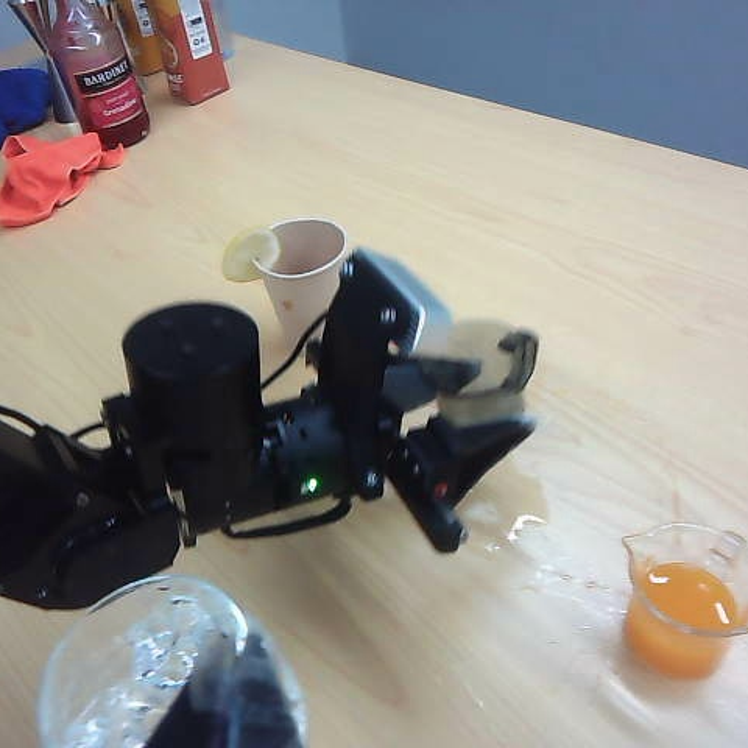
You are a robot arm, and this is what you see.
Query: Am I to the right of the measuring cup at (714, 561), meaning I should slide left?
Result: No
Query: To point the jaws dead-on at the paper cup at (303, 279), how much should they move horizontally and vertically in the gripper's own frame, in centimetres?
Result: 0.2cm to the left, 12.8cm down
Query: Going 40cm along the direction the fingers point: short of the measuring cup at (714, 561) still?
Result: No
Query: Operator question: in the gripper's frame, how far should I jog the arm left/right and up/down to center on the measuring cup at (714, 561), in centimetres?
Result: 21.2cm to the right, 18.9cm down
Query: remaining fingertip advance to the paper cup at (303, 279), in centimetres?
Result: 40.7cm
